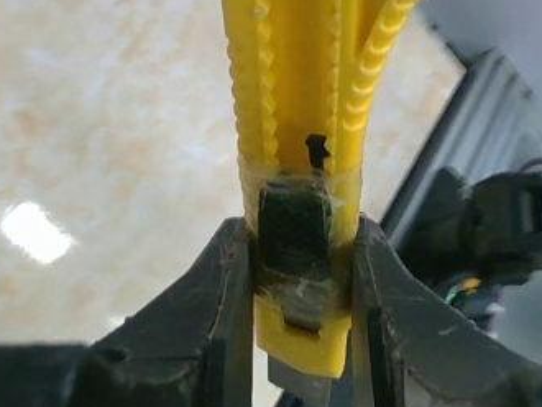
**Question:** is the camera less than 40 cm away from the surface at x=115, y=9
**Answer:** no

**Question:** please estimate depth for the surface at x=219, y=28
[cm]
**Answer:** Maybe 56 cm.

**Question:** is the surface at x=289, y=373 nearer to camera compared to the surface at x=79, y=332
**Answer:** yes

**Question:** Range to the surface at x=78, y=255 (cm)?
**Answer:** The camera is 45 cm from the surface at x=78, y=255.

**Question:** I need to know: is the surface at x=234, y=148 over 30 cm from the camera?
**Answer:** yes

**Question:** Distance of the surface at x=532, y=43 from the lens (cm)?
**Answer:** About 76 cm from the camera.

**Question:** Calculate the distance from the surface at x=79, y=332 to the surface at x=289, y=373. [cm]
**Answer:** Looks like 31 cm.

